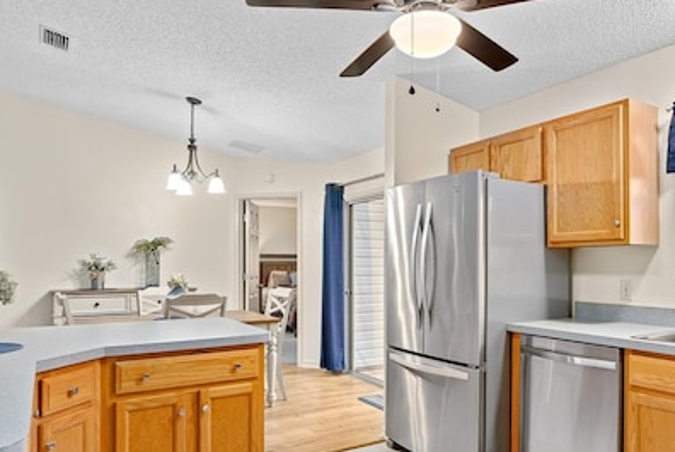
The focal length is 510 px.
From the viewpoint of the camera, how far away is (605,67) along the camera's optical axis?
9.94 ft

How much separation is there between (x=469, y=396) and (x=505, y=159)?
155 cm

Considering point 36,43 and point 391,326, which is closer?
point 391,326

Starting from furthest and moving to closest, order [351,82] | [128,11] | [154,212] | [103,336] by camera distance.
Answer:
1. [154,212]
2. [351,82]
3. [128,11]
4. [103,336]

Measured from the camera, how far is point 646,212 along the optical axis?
260 cm

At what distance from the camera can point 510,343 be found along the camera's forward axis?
2745mm

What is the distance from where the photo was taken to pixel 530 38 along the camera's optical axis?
2.85 meters

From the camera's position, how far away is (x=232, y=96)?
4413 millimetres

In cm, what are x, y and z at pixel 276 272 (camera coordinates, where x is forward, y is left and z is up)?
(1003, 112, -93)

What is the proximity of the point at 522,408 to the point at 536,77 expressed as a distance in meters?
2.09

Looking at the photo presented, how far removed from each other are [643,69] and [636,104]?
377mm

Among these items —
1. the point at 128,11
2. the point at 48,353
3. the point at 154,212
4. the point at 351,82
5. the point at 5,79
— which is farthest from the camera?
the point at 154,212

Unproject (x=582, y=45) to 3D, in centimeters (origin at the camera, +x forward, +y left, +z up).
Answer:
(284, -139, 101)

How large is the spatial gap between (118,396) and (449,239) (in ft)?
5.96

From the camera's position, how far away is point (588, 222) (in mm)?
2708

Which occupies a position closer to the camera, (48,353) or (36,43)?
(48,353)

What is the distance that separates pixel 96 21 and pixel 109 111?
2096mm

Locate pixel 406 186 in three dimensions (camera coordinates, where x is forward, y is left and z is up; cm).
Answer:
(326, -45, 24)

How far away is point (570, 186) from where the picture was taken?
2.83m

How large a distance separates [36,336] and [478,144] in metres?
2.79

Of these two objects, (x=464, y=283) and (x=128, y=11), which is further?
(x=128, y=11)

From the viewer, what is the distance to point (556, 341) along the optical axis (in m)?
2.46

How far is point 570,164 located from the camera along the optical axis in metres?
2.84
